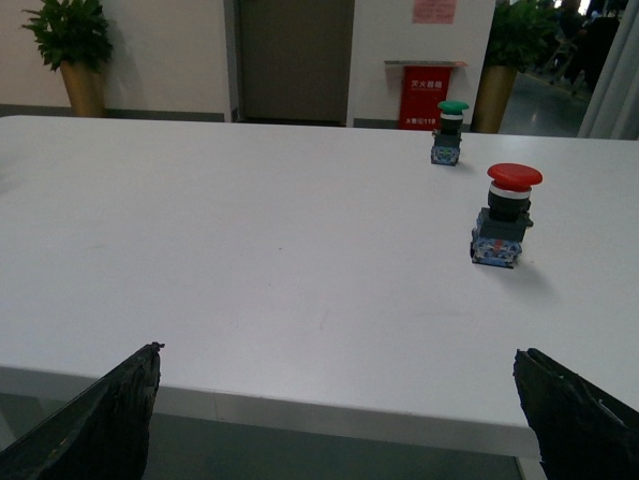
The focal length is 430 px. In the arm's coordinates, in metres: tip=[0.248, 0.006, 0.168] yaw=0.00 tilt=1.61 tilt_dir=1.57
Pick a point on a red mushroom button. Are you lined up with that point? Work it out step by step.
Red mushroom button: pixel (508, 216)
Going straight down, the gripper lands: below the image
Gap right in the image ≈ 0.145 m
Gap up in the image ≈ 0.211 m
Image right, in the arm's axes = (cos(yaw), sin(yaw)) = (cos(0.00), sin(0.00)) = (1.000, 0.000)
Image up, in the arm's axes = (-sin(yaw), cos(yaw)) = (0.000, 1.000)
Move = gap right × image right + gap up × image up = 0.145 × (1.000, 0.000) + 0.211 × (0.000, 1.000) = (0.145, 0.211) m
New position = tip + move = (0.248, 0.006) + (0.145, 0.211) = (0.393, 0.217) m
Length of the move = √(0.145² + 0.211²) = 0.256 m
Lined up (within 0.02 m)? 0.256 ≥ 0.02, so no
